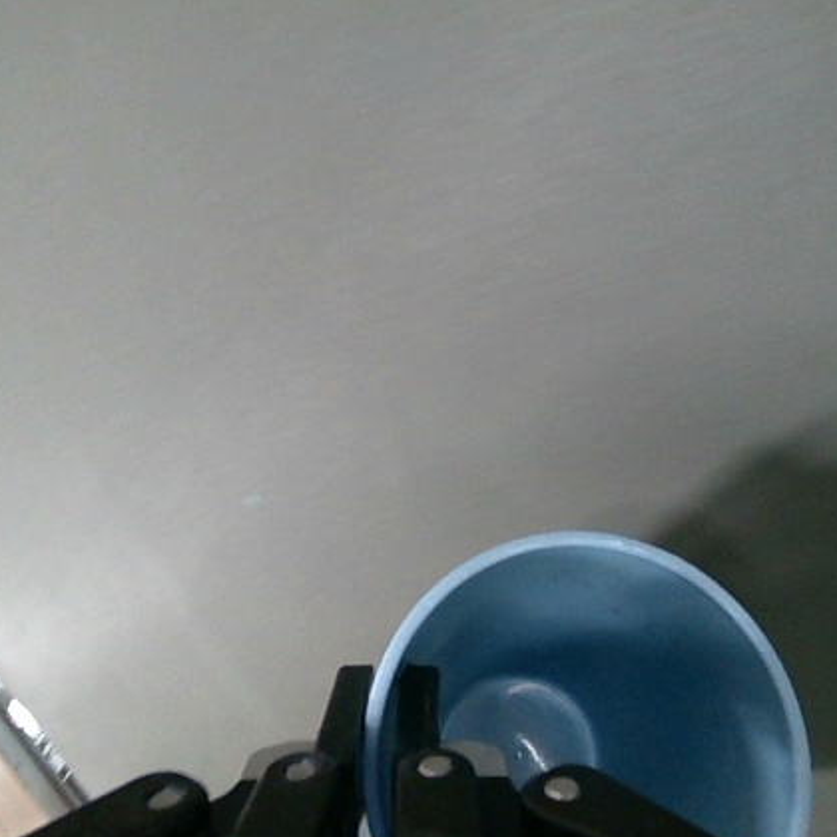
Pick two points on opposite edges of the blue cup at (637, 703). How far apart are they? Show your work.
True size ≈ 7.8 cm
Edges: (370, 701), (798, 705)
Size in pixels = √((798 − 370)² + (705 − 701)²) = 428 px
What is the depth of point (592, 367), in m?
0.194
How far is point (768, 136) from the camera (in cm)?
14.4
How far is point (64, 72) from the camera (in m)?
0.278
